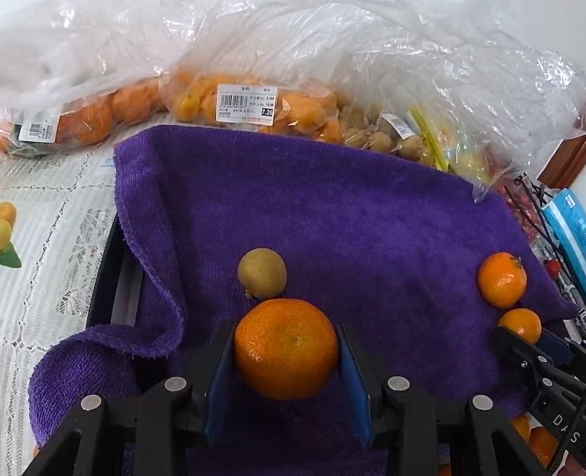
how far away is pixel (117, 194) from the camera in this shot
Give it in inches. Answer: Depth: 5.1 inches.
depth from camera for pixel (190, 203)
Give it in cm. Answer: Estimated at 17.7 centimeters.
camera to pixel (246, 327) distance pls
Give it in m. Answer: Roughly 0.100 meters from the viewpoint.
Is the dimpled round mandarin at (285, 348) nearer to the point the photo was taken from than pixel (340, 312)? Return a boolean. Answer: true
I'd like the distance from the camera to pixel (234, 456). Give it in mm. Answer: The camera is 93 millimeters from pixel (234, 456).
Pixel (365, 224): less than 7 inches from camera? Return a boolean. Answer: false
